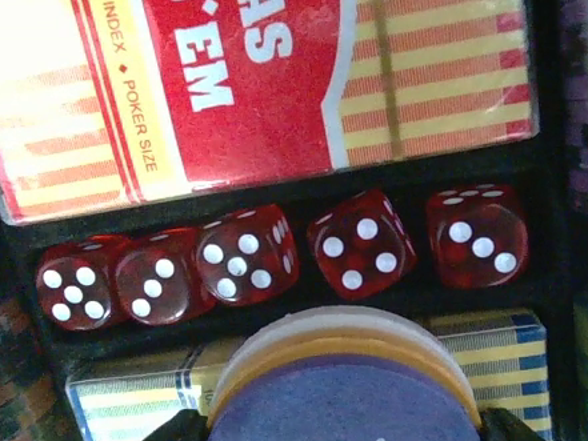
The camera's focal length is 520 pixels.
Find the distance between point (110,244) and the camera. The camera is 104 millimetres from point (110,244).
What distance is point (408,217) from the camera at? Its depth is about 99 millimetres.
Depth of point (268,440) from the viewer? 79 millimetres or so.
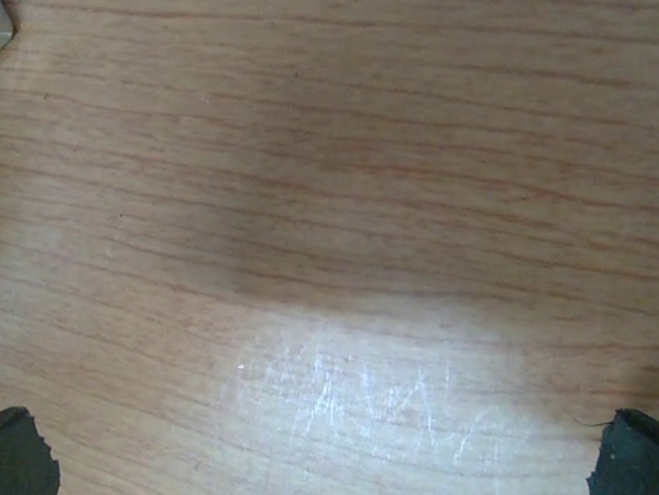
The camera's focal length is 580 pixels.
Find the distance between point (359,244) and the camera. The camera is 111 millimetres from point (359,244).
What distance is point (500,164) from the camera at? Its depth is about 99 millimetres.
Depth of point (297,77) from the viewer? 108 millimetres or so.
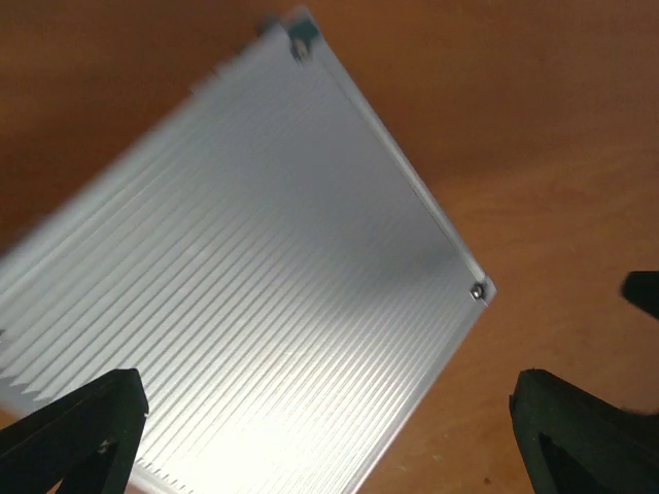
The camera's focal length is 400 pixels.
Find the distance between point (448,417) and the camera. The camera is 338 millimetres from point (448,417).
What distance is point (15,393) from the camera at? Its depth is about 143 millimetres.
Depth of point (179,46) from the viewer? 218 millimetres or so.
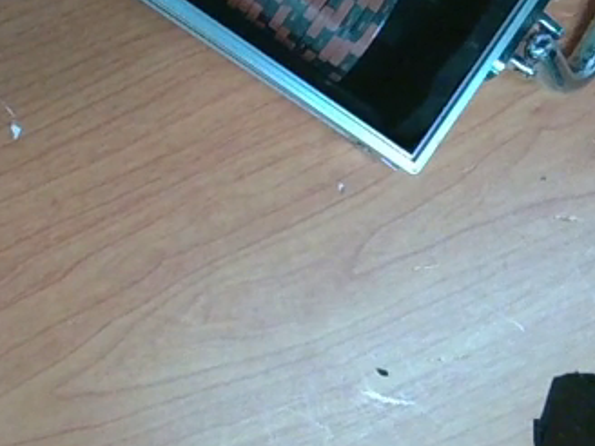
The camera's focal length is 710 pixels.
Find the distance between point (481,352) and the camera. The camera is 263 millimetres from point (481,352).
What distance is point (459,53) from the camera at? Its depth is about 214 millimetres.
Depth of point (64,285) from the viewer? 234 millimetres or so.
